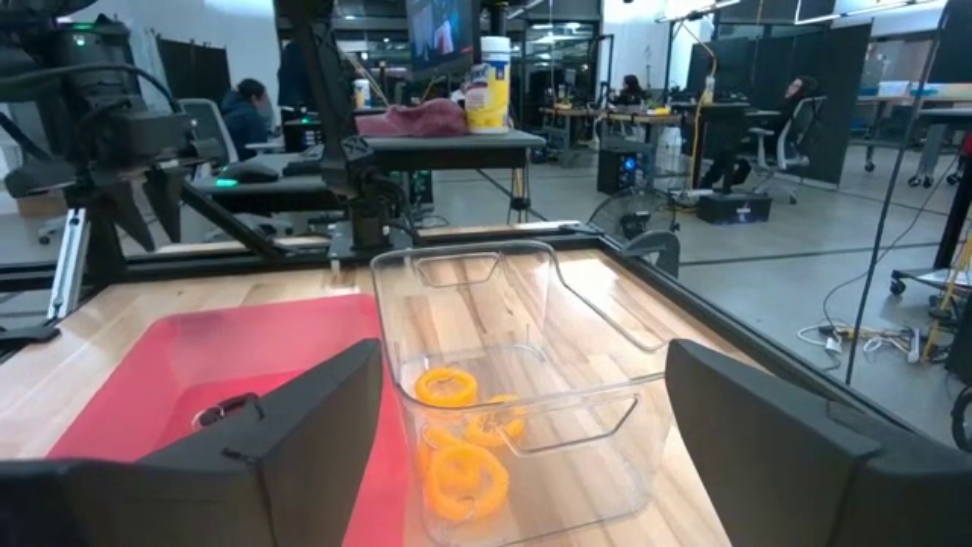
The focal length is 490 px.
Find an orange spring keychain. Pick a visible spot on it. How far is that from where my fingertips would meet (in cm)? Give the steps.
Where the fingertips would meet: pixel (529, 358), depth ≈ 10.9 cm
Orange spring keychain: pixel (444, 385), depth ≈ 40.1 cm
Ahead = object depth − fingertip depth = 40.1 − 10.9 = 29.2 cm
Right of the fingertips ≈ -4.1 cm
Down from the fingertips ≈ 7.1 cm
Straight-line distance = √(ahead² + right² + down²) = √(29.2² + (-4.1)² + 7.1²) = 30.3 cm
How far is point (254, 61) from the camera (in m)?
4.862
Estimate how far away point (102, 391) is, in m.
0.316
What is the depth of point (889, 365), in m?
2.004
